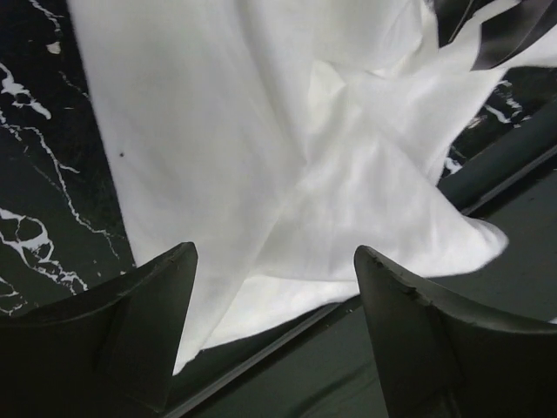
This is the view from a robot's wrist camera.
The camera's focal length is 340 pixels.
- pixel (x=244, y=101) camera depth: 0.18 meters.
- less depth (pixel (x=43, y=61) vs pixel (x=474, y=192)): Pixel (x=43, y=61).
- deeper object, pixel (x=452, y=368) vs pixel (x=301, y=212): Pixel (x=301, y=212).
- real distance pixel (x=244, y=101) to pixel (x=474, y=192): 0.17 meters.
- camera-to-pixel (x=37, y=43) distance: 0.17 meters.
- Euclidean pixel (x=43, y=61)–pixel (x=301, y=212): 0.16 meters.
